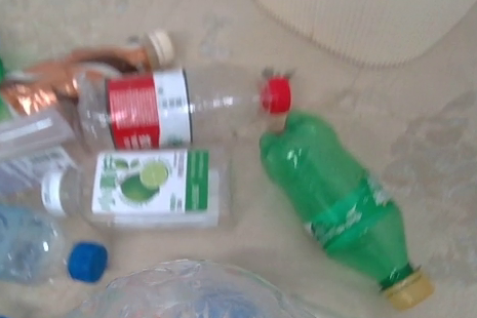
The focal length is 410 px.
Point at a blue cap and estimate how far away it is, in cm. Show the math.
Location: (87, 261)
Edges: (87, 242), (87, 282)
Size in pixels = 282 - 242 = 40 px
True size ~ 3.0 cm
Distance from the camera = focal length * true size / size in pixels = 410 * 3.0 / 40 = 30.8 cm
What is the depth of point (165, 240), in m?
0.346
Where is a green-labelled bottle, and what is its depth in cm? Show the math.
Location: (345, 207)
Edges: (282, 132), (421, 300)
Size in pixels = sqrt((421 - 282)**2 + (300 - 132)**2) = 218 px
True size ~ 15.1 cm
Distance from the camera = focal length * true size / size in pixels = 410 * 15.1 / 218 = 28.4 cm
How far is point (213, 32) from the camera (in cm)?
41.5
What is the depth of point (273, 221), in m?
0.337
